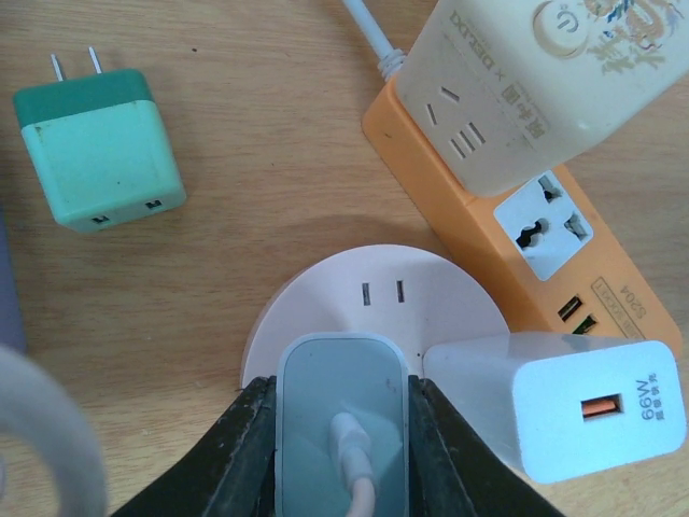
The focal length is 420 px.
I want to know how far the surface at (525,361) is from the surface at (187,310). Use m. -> 0.117 m.
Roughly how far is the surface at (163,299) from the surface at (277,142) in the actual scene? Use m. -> 0.077 m.
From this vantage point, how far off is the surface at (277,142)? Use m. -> 0.174 m.
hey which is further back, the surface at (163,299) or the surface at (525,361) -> The surface at (163,299).
